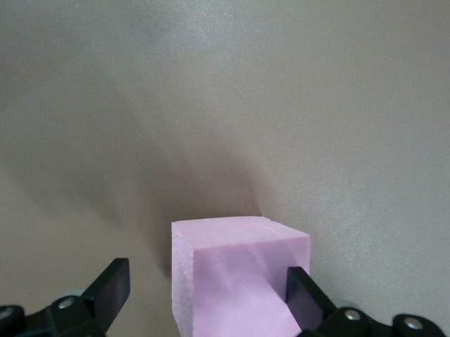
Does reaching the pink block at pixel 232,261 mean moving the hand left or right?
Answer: I'm going with right.
